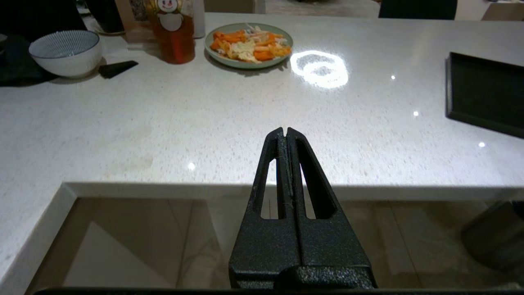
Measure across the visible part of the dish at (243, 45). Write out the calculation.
Physical span ≈ 19.7 cm
Edges: (205, 45), (292, 45)
Span in the image = 292 - 205 = 87 px
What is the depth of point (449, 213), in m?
1.338
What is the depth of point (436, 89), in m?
0.529
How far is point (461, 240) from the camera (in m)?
1.238
